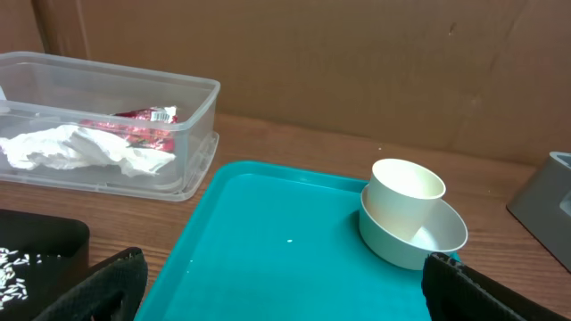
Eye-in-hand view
The off-center distance of the tray at 272,261 from the gripper centerline is 0.5 in left.
In the pointing direction, the distance still to close between the jaws and the tray at 272,261 is 6.0 in.
The left-right offset of the red snack wrapper at 144,137 with respect to the end effector is 6.2 in left.
